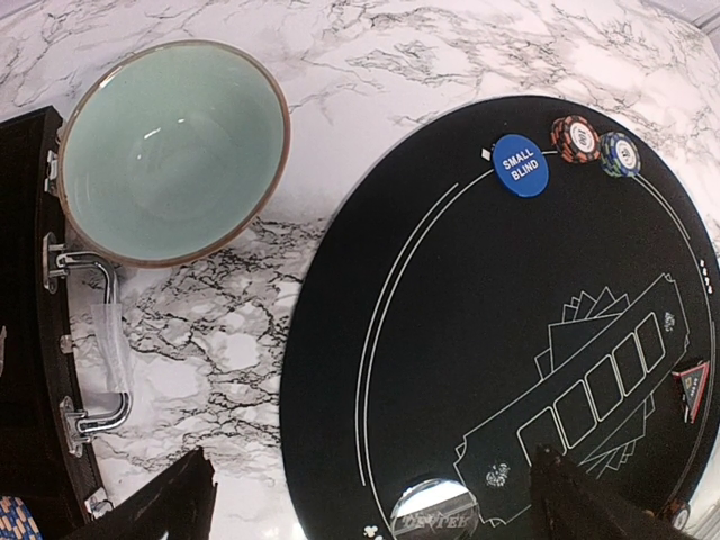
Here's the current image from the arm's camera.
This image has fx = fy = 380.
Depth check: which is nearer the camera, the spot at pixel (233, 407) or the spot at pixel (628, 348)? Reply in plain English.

Of the spot at pixel (628, 348) and the spot at pixel (233, 407), the one nearer the lens is the spot at pixel (233, 407).

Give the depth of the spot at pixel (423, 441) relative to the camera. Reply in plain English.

Judging by eye, the spot at pixel (423, 441) is 8.7 in from the camera.

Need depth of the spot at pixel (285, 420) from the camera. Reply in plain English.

The spot at pixel (285, 420) has a depth from the camera of 8.1 in.

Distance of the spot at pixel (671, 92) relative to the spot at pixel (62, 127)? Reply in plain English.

Between the spot at pixel (62, 127) and the spot at pixel (671, 92), the distance is 24.0 in.

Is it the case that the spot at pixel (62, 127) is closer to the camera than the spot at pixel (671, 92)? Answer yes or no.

yes

